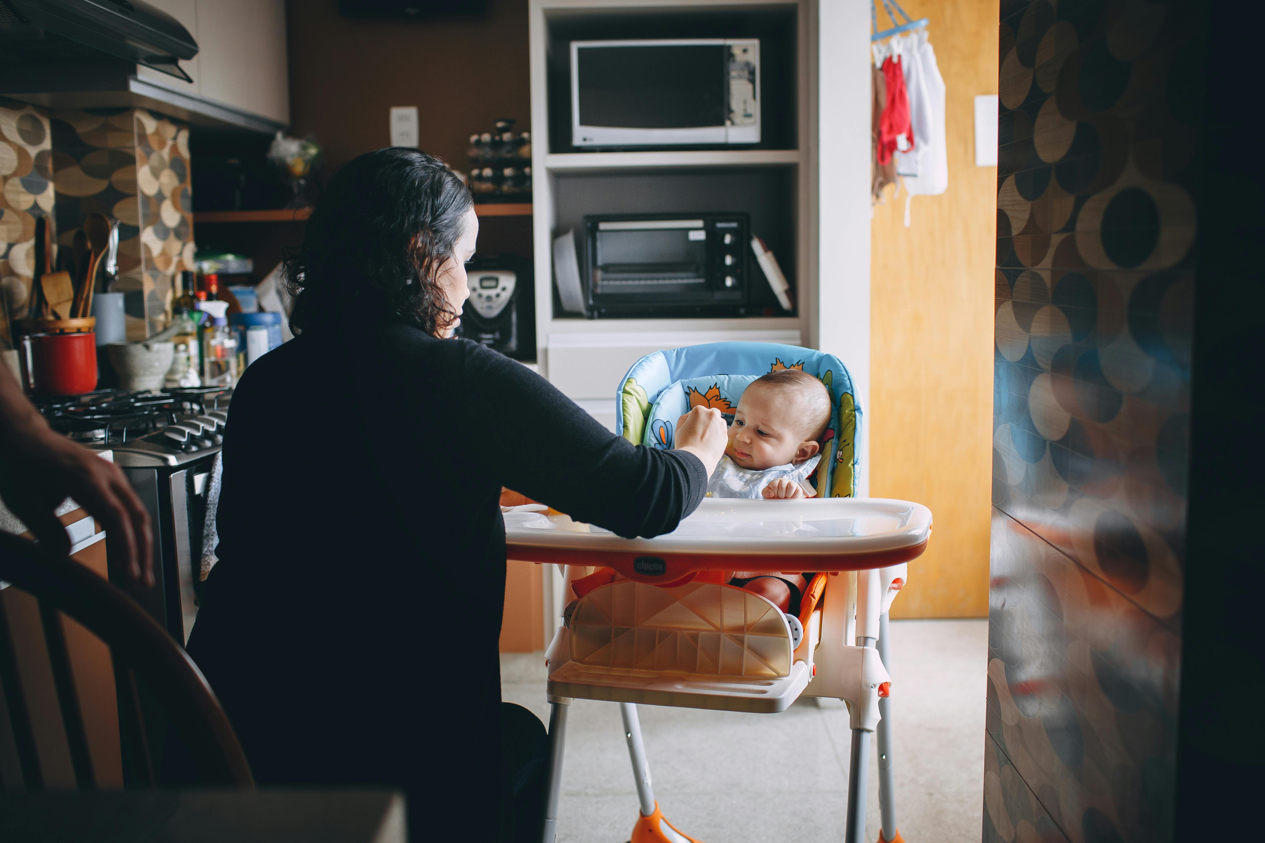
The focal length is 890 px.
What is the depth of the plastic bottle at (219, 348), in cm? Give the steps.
Edges: (218, 300), (221, 386)
True size ≈ 24.4 cm
Size in pixels = sqrt((221 - 218)^2 + (386 - 300)^2) = 86 px
Depth = focal length * true size / size in pixels = 890 * 24.4 / 86 = 252.5 cm
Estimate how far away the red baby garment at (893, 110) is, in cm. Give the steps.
Edges: (892, 56), (886, 164)
True size ≈ 30.8 cm
Size in pixels = sqrt((892 - 886)^2 + (164 - 56)^2) = 108 px
Depth = focal length * true size / size in pixels = 890 * 30.8 / 108 = 253.8 cm
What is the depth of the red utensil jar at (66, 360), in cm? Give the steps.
Edges: (26, 363), (96, 363)
True size ≈ 16.2 cm
Size in pixels = 96 - 26 = 70 px
Depth = focal length * true size / size in pixels = 890 * 16.2 / 70 = 206.0 cm
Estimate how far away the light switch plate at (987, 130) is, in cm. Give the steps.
Edges: (986, 94), (986, 166)
True size ≈ 22.6 cm
Size in pixels = 166 - 94 = 72 px
Depth = focal length * true size / size in pixels = 890 * 22.6 / 72 = 279.4 cm
